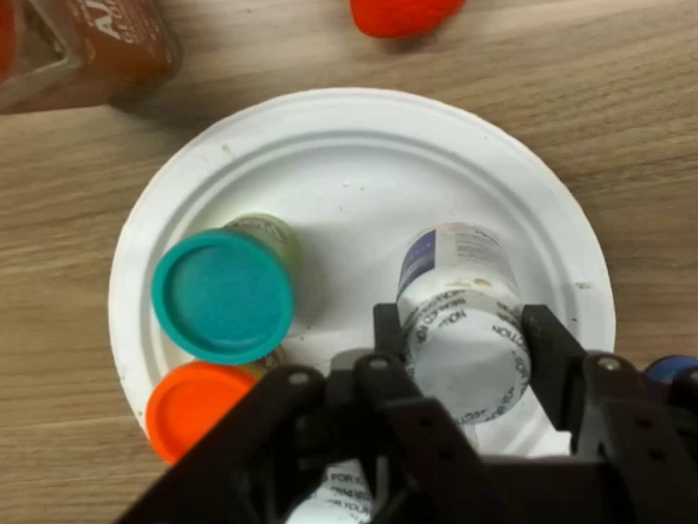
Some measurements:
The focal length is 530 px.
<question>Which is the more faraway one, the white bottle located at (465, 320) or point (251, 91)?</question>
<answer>Farther: point (251, 91)</answer>
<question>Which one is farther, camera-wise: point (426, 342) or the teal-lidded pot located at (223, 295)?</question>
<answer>It would be the teal-lidded pot located at (223, 295).</answer>
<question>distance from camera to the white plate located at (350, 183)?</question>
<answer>Depth: 0.225 m.</answer>
